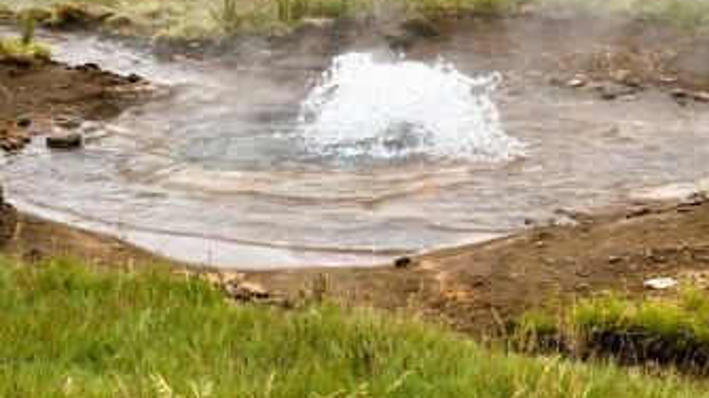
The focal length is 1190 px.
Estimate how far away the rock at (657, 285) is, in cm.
669.1
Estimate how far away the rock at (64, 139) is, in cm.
921.9
